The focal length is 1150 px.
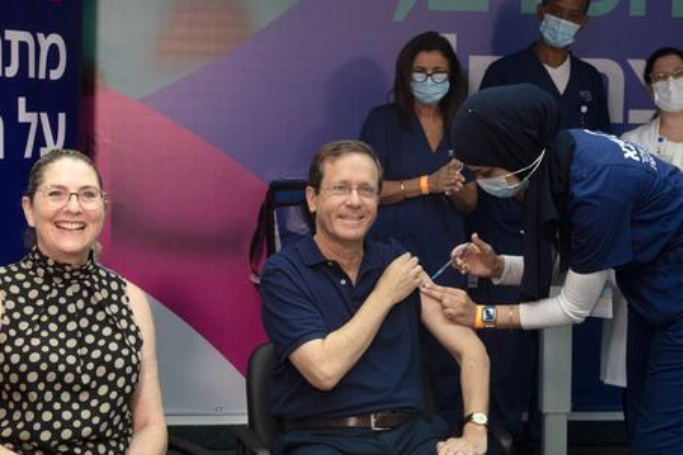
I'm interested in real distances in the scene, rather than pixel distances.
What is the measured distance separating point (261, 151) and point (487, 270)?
6.14 ft

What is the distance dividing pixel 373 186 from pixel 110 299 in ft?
2.21

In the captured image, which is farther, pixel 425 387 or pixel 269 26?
pixel 269 26

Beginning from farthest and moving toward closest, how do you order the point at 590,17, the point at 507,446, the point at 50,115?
1. the point at 590,17
2. the point at 50,115
3. the point at 507,446

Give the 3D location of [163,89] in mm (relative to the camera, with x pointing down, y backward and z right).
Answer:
(-546, -4574, -704)

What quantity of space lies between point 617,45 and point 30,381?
3.10m

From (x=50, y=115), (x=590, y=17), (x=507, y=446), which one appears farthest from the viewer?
(x=590, y=17)

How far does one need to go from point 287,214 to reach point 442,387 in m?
0.95

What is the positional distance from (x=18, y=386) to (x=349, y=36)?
2.58m

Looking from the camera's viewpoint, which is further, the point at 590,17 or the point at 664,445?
the point at 590,17

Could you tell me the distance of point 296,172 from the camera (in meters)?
4.66

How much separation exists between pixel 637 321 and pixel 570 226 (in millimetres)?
443

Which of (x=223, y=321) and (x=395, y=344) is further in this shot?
(x=223, y=321)

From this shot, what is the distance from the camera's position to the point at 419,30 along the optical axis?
464cm

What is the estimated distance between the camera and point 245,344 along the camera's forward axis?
4.69m

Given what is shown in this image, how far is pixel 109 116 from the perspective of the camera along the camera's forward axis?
456 centimetres

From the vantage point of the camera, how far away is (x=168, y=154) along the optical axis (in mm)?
4601

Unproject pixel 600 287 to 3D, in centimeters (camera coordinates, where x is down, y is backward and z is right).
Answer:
(14, -270, 61)

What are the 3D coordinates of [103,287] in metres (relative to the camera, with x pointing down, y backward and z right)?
(0.13, -2.54, -0.52)

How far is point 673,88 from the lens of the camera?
4.06 metres

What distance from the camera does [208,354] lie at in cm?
468

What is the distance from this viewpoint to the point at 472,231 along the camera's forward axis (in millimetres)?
4376

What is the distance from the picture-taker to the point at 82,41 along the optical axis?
4341 millimetres
